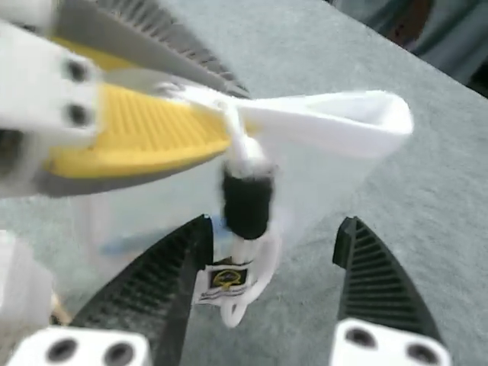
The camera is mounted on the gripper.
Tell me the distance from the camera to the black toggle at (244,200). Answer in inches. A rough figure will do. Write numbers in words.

five inches

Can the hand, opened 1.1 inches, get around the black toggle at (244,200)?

yes

